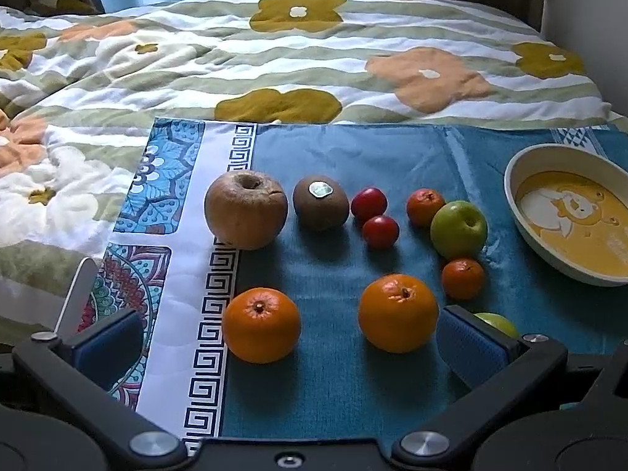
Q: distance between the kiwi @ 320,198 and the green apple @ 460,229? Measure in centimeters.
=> about 12.5 cm
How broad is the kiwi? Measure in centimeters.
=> about 4.8 cm
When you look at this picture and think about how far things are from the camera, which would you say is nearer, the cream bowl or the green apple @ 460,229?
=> the green apple
